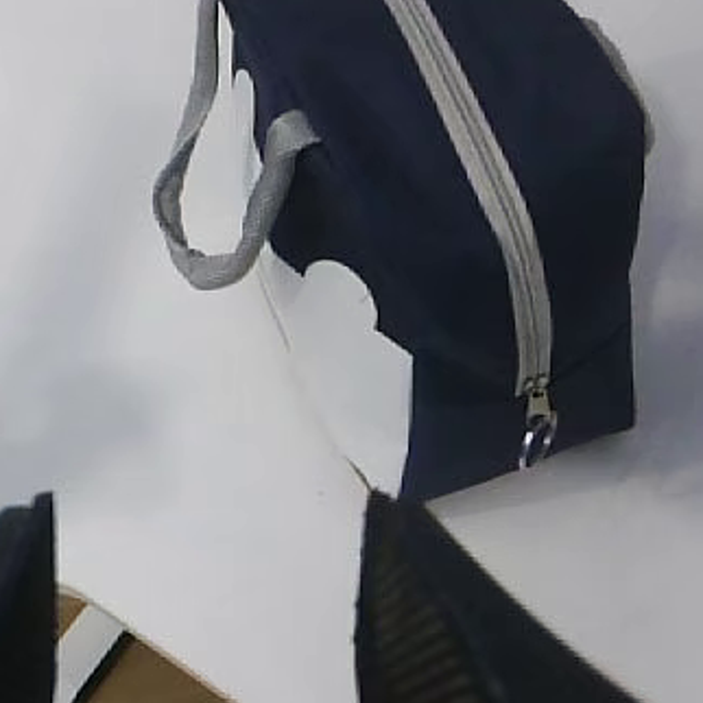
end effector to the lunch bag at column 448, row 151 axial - 293 mm.
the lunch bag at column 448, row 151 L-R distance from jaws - Right 98 mm.
